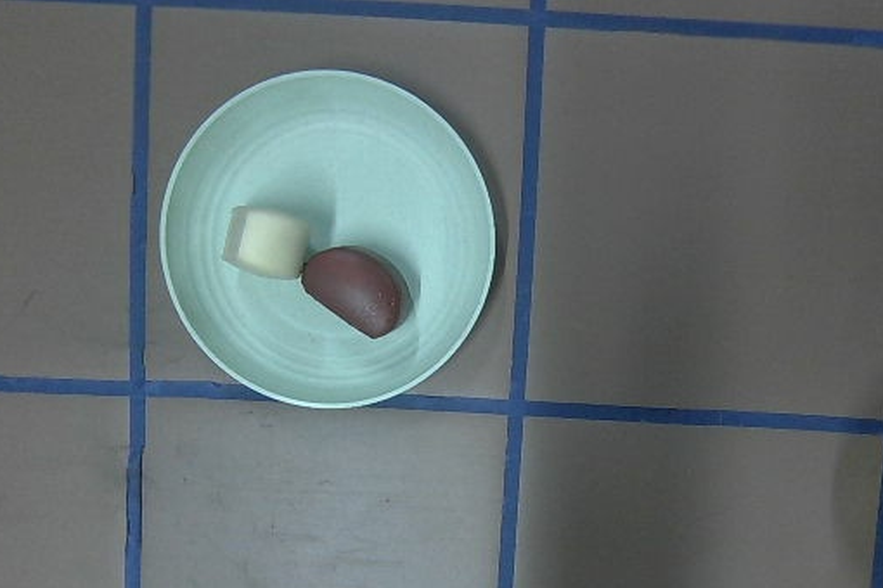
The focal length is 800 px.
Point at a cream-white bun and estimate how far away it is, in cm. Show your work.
Location: (267, 239)
Edge pixels: (227, 236), (308, 250)
Size in pixels = √((308 − 227)² + (250 − 236)²) = 82 px
True size ≈ 4.4 cm
Distance = focal length × true size ÷ size in pixels = 800 × 4.4 ÷ 82 = 42.9 cm
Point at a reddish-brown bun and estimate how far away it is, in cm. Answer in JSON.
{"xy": [355, 287], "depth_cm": 46.4}
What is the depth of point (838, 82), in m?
0.494
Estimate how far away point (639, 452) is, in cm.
51.5
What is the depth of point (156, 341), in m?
0.510
